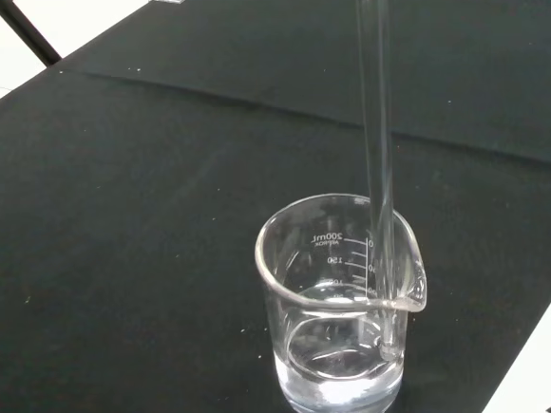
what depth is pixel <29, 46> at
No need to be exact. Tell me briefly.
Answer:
Roughly 24 inches from the viewpoint.
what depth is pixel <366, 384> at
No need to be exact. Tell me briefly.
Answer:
Roughly 10 inches from the viewpoint.
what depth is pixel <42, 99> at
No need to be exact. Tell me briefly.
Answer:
Roughly 22 inches from the viewpoint.
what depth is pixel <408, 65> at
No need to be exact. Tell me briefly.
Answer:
Roughly 21 inches from the viewpoint.
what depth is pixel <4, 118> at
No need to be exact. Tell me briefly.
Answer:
Roughly 21 inches from the viewpoint.
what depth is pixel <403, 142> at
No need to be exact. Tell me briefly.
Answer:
Roughly 18 inches from the viewpoint.
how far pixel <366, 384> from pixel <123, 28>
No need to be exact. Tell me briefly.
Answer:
About 20 inches apart.
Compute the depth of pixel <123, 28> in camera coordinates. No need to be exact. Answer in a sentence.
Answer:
The depth is 26 inches.
